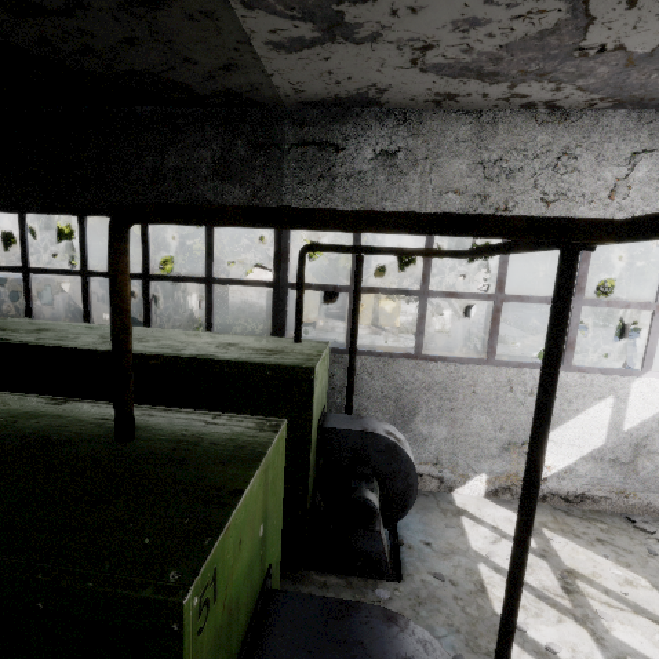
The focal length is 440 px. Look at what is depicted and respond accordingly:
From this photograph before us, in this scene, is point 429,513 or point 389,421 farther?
point 389,421

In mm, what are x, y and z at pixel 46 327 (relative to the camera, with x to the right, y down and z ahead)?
(-4731, -15, 7124)

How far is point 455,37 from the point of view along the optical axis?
17.8 ft

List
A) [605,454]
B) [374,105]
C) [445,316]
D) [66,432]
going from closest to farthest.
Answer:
[66,432]
[374,105]
[605,454]
[445,316]

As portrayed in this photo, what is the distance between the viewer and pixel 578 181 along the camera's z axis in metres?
7.68

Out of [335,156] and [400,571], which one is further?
[335,156]

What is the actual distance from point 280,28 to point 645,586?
8.83 meters

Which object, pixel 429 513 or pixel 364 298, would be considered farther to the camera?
pixel 364 298

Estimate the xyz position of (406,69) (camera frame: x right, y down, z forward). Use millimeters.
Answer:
(1019, -3508, 6303)

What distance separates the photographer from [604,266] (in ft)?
42.4

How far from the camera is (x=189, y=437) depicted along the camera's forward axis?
3044mm

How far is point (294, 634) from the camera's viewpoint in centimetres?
268

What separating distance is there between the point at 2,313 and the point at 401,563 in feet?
45.5

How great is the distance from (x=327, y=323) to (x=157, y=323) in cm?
1233

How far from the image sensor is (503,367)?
819cm

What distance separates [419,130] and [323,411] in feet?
16.5

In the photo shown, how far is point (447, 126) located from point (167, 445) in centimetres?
710

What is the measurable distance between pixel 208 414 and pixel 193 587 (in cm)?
199

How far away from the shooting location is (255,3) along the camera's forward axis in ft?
15.9

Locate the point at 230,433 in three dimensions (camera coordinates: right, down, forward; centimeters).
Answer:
(-73, 78, 317)

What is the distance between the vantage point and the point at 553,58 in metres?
5.87

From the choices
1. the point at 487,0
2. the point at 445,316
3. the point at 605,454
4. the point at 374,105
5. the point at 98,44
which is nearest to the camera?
the point at 487,0

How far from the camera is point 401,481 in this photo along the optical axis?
20.9 ft
